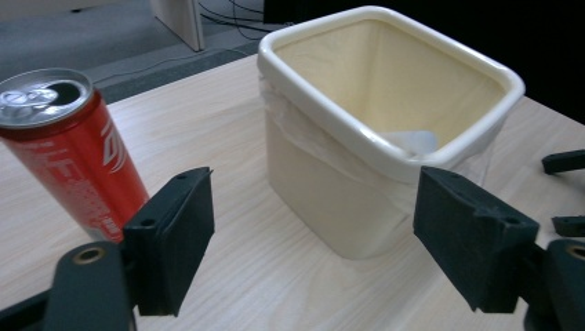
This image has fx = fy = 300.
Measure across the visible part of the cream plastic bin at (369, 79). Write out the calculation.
Physical span ≈ 21.0 cm
Edges: (312, 228), (415, 22)
Span in the image = sqrt((415 - 312)^2 + (228 - 22)^2) = 230 px
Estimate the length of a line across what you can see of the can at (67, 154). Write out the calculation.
Physical span ≈ 5.8 cm
Edges: (39, 181), (110, 116)
Span in the image = sqrt((110 - 39)^2 + (181 - 116)^2) = 96 px
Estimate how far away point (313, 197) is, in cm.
25.4
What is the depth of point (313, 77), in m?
0.293
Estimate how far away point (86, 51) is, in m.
1.583
